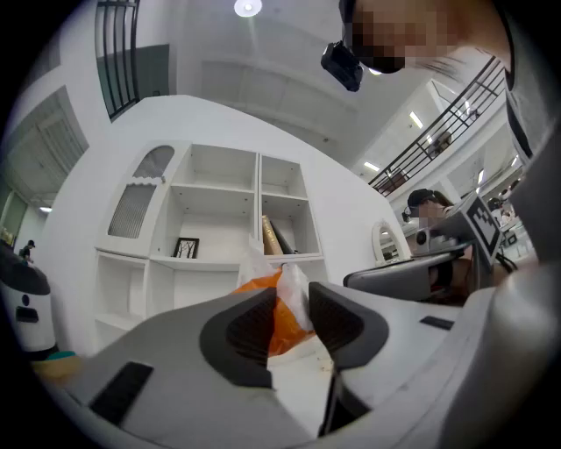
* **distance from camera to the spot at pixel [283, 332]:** 93 mm
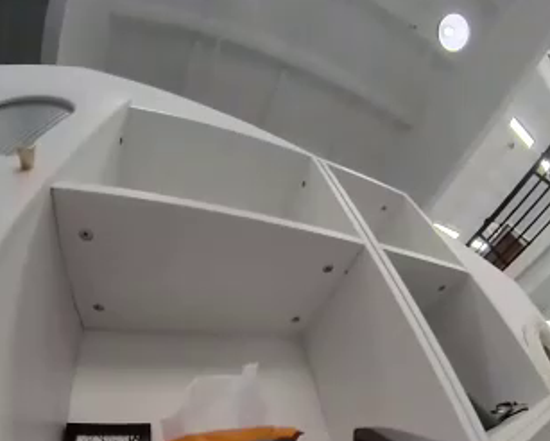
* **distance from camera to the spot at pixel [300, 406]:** 350 mm
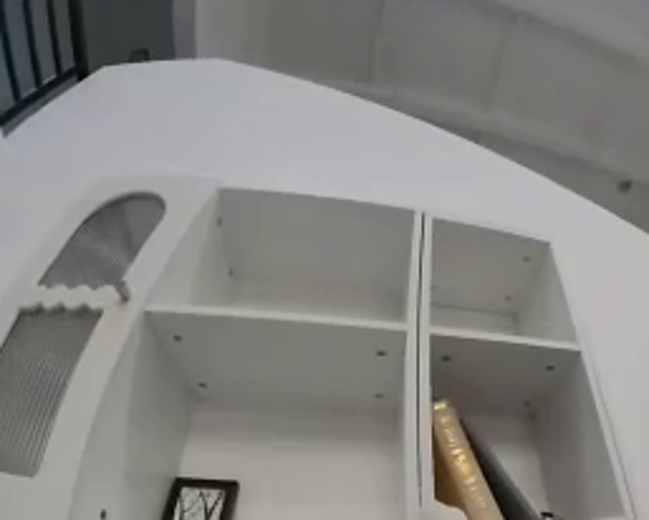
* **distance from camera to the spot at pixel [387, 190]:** 1248 mm
